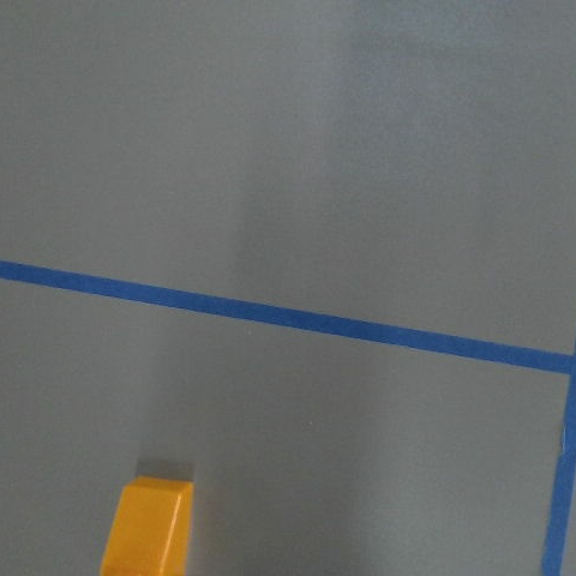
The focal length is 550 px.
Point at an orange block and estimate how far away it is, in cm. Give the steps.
Pixel: (147, 545)
Edges: (113, 524), (188, 533)
Apparent size = sqrt((188 - 113)**2 + (533 - 524)**2) = 76 px
True size ~ 3.8 cm
Distance from the camera = focal length * true size / apparent size = 550 * 3.8 / 76 = 27.5 cm
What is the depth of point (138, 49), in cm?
31.3
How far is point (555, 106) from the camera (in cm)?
29.5
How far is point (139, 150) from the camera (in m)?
0.311
